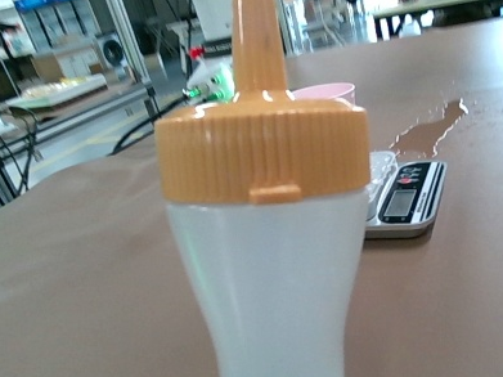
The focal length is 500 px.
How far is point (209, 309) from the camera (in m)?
0.111
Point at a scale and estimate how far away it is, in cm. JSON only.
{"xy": [405, 192], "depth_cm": 48.5}
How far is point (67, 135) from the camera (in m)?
1.614
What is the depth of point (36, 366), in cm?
38.7
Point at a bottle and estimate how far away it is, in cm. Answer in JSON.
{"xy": [265, 173], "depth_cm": 9.7}
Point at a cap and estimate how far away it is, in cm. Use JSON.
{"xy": [268, 147], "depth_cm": 9.7}
